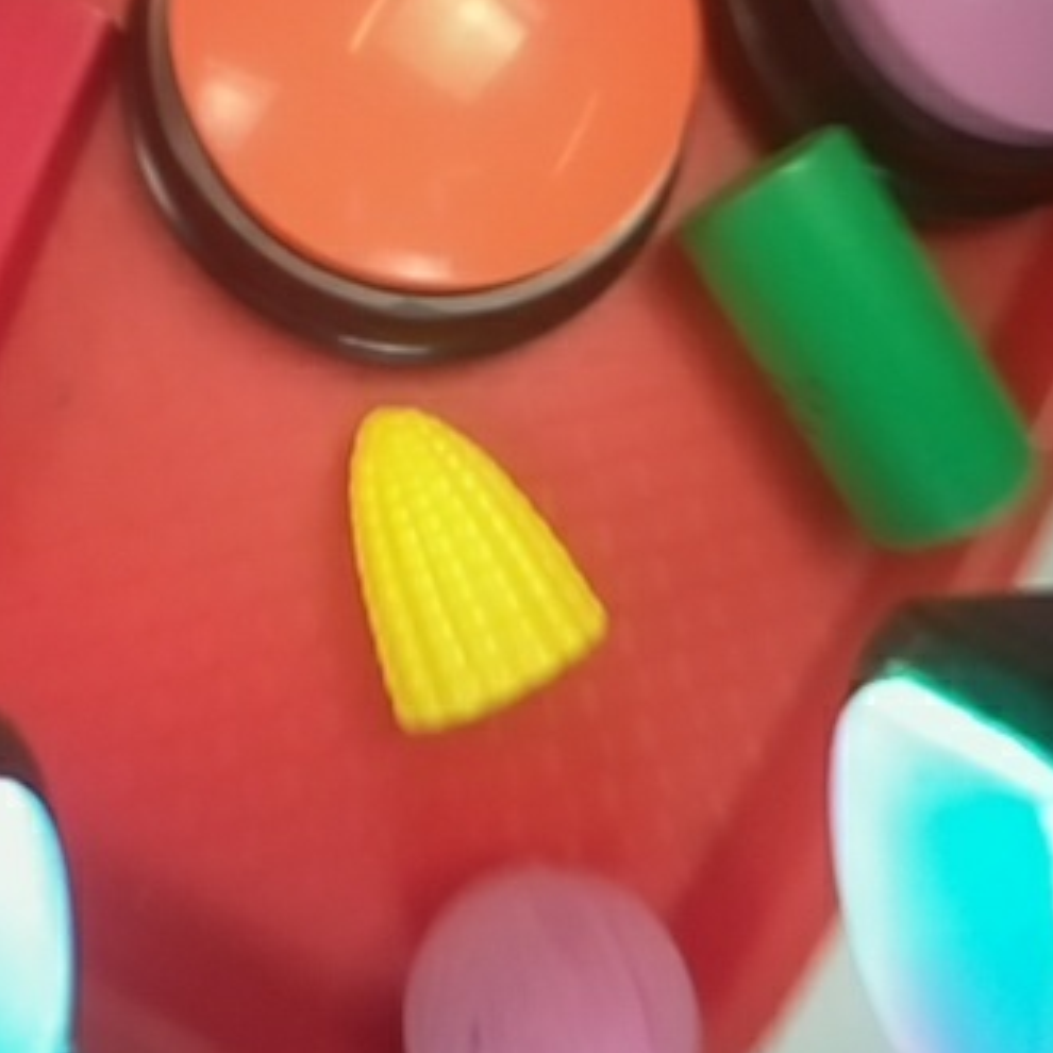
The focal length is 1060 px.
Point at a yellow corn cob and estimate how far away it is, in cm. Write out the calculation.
Position in the image: (477, 598)
Edges: (431, 418), (510, 701)
Size in the image = sqrt((510 - 431)^2 + (701 - 418)^2) = 294 px
Actual size: about 4.1 cm
Distance = focal length * actual size / size in the image = 1060 * 4.1 / 294 = 14.8 cm
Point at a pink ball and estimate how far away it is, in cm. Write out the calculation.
Position in the image: (550, 997)
Edges: (406, 1001), (694, 1001)
Size in the image = 694 - 406 = 288 px
Actual size: about 3.9 cm
Distance = focal length * actual size / size in the image = 1060 * 3.9 / 288 = 14.4 cm
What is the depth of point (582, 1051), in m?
0.13
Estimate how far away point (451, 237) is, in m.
0.14
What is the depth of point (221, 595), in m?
0.16
